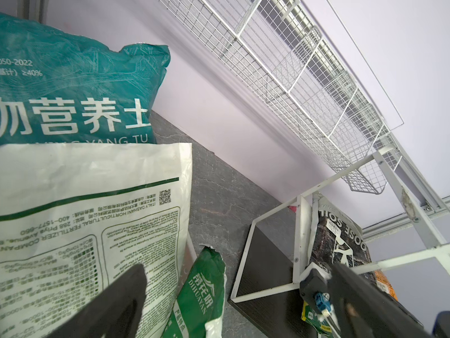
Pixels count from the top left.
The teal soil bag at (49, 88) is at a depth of 158 mm.
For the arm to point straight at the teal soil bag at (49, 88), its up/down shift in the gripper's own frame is 70 mm up.
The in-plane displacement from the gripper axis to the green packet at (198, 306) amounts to 42 mm to the left and 140 mm down.
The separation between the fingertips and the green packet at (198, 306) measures 158 mm.
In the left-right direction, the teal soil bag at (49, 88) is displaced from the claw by 154 mm to the left.
